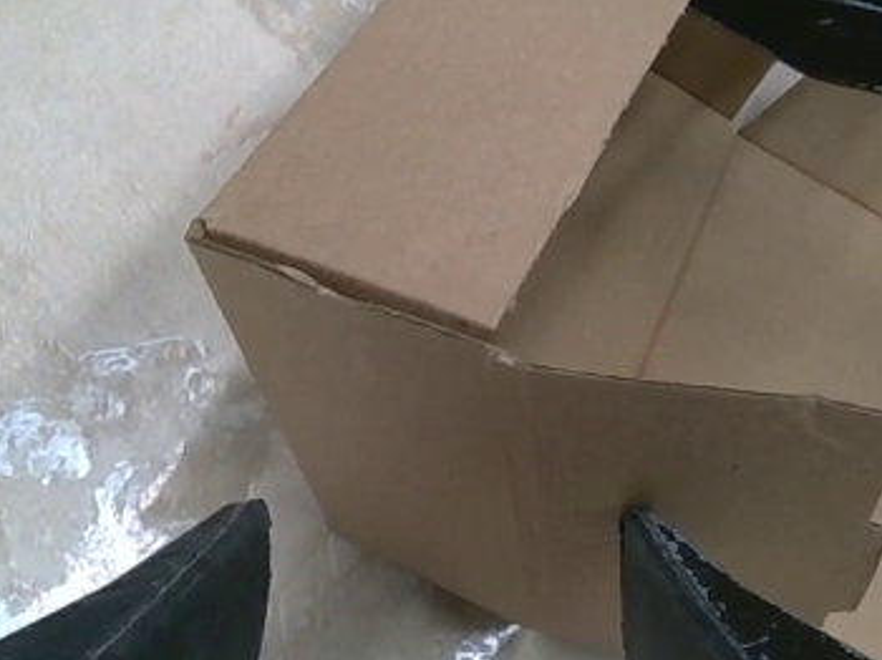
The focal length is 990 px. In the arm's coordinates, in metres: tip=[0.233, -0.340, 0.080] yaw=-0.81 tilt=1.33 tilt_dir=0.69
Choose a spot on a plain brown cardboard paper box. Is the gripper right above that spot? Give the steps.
Plain brown cardboard paper box: at (535, 202)
Where the gripper would land: (353, 626)
Offset right in the image ~ 0.005 m
Offset up in the image ~ 0.042 m
Image right, in the arm's axes = (cos(yaw), sin(yaw)) = (cos(-0.81), sin(-0.81)) = (0.689, -0.724)
Image up, in the arm's axes = (-sin(yaw), cos(yaw)) = (0.724, 0.689)
Move = offset right * image right + offset up * image up = 0.005 * (0.689, -0.724) + 0.042 * (0.724, 0.689) = (0.034, 0.025) m
Goal = tip + move = (0.233, -0.340) + (0.034, 0.025) = (0.267, -0.315) m
Length of the move = sqrt(0.034**2 + 0.025**2) = 0.042 m
Lined up (within 0.02 m)? 0.042 >= 0.02, so no
